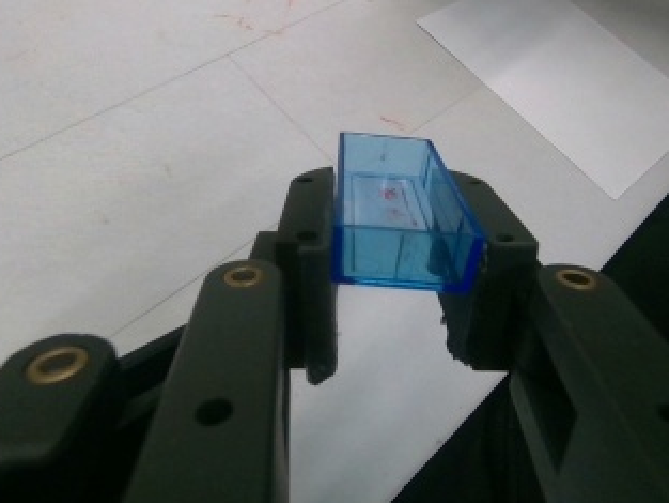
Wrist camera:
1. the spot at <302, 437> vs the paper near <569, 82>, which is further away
The paper near <569, 82>
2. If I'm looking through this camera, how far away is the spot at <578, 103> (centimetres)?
Around 25.3 centimetres
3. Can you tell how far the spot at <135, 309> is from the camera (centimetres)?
Around 17.6 centimetres
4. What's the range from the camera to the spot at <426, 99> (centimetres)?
Around 24.1 centimetres
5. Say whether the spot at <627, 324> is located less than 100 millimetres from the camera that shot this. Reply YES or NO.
YES
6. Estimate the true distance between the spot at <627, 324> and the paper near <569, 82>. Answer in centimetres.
Around 23.9 centimetres
